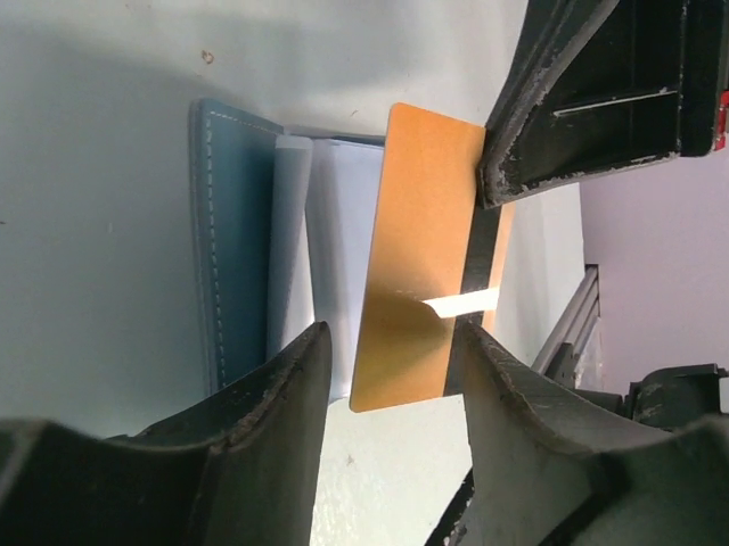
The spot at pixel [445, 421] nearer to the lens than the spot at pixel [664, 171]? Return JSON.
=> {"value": true}
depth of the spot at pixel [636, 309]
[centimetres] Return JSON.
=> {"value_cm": 67.2}
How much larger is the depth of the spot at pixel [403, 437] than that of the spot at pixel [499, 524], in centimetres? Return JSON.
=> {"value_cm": 15.6}
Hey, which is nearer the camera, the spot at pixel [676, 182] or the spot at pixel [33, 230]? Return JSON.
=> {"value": "spot at pixel [33, 230]"}
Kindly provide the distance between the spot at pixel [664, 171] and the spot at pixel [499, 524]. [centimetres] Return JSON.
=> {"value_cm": 64.3}
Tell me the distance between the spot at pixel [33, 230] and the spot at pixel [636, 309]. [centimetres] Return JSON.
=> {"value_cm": 72.7}
